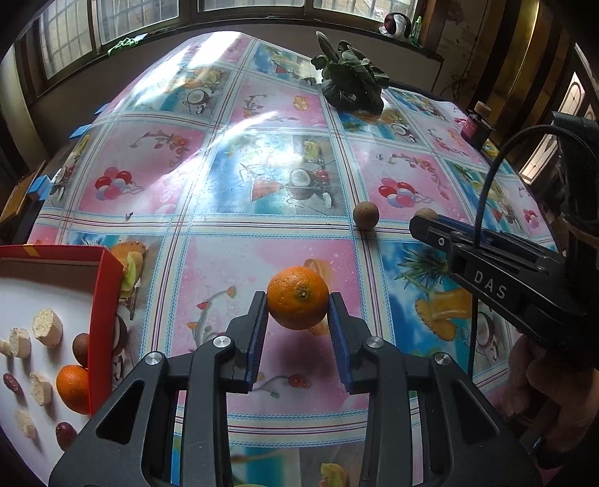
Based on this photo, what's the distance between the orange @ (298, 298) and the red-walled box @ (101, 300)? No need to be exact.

13 cm

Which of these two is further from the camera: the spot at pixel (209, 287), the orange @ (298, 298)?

the spot at pixel (209, 287)

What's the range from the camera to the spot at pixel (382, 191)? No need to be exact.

21 cm

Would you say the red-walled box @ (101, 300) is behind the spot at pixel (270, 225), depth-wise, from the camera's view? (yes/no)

no

